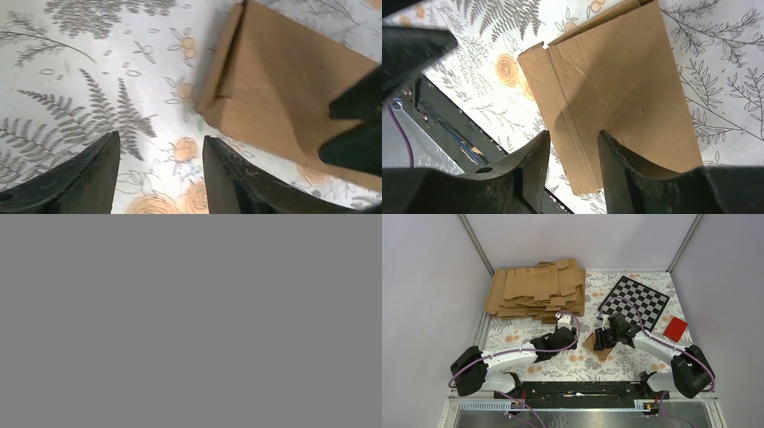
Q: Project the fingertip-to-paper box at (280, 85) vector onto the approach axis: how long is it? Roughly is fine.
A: 7 centimeters.
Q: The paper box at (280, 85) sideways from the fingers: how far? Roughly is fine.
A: Right 8 centimeters.
